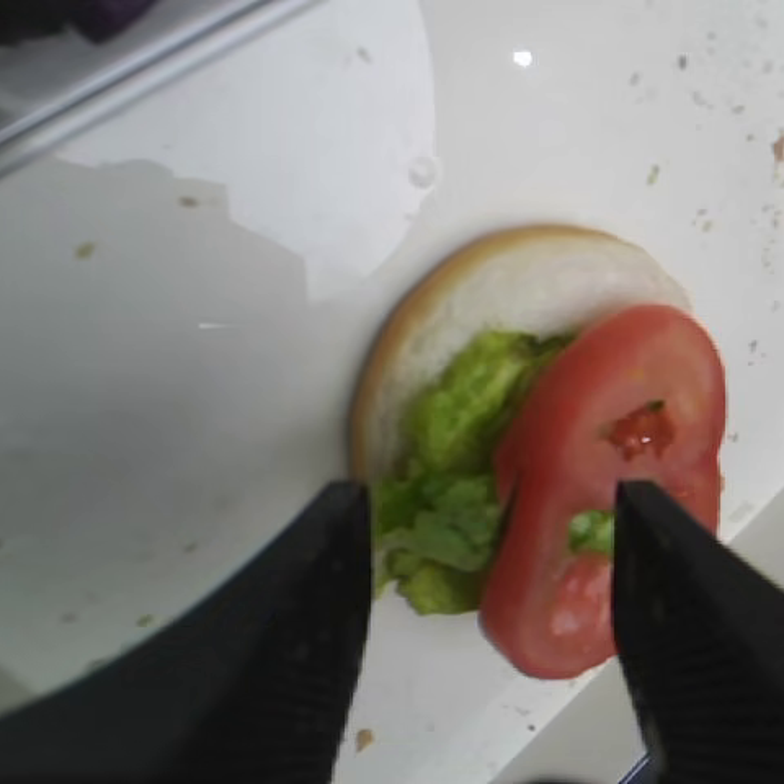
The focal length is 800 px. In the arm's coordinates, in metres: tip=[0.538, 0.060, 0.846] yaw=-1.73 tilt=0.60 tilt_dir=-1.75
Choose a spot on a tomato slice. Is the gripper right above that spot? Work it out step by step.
Tomato slice: pixel (629, 404)
Spot straight below the gripper: (342, 412)
Gap right in the picture ≈ 0.049 m
Gap up in the picture ≈ 0.001 m
Picture right, in the arm's axes = (cos(yaw), sin(yaw)) = (cos(-1.73), sin(-1.73)) = (-0.159, -0.987)
Picture up, in the arm's axes = (-sin(yaw), cos(yaw)) = (0.987, -0.159)
Move = gap right × picture right + gap up × picture up = 0.049 × (-0.159, -0.987) + 0.001 × (0.987, -0.159) = (-0.007, -0.049) m
New position = tip + move = (0.538, 0.060) + (-0.007, -0.049) = (0.531, 0.011) m
Distance to move = √((-0.007)² + (-0.049)²) = 0.049 m
Lined up (within 0.02 m)? 0.049 ≥ 0.02, so no
